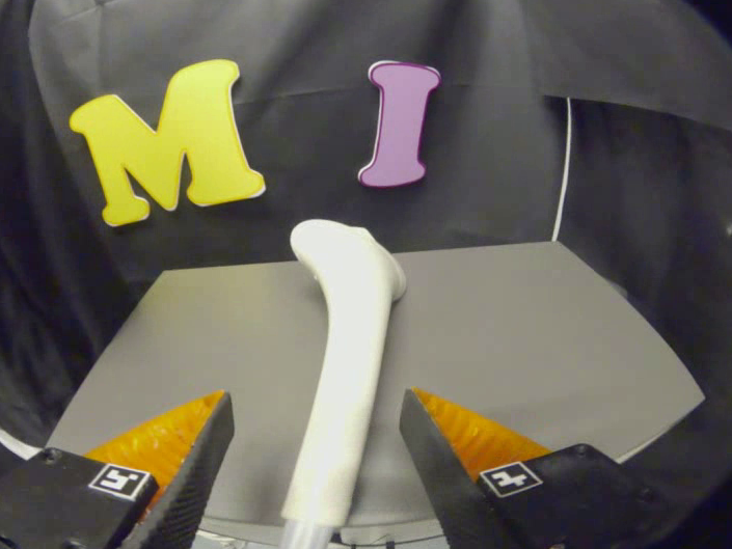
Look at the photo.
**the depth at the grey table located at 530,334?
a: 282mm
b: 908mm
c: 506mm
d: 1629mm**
a

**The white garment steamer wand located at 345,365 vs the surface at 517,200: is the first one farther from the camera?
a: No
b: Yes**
a

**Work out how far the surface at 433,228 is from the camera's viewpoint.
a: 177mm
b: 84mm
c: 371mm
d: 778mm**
d

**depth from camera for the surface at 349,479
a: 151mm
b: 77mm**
a

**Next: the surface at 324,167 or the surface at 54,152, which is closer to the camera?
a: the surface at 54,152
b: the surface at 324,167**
a

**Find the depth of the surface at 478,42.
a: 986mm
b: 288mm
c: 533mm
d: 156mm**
c

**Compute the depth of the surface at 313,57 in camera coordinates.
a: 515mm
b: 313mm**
a

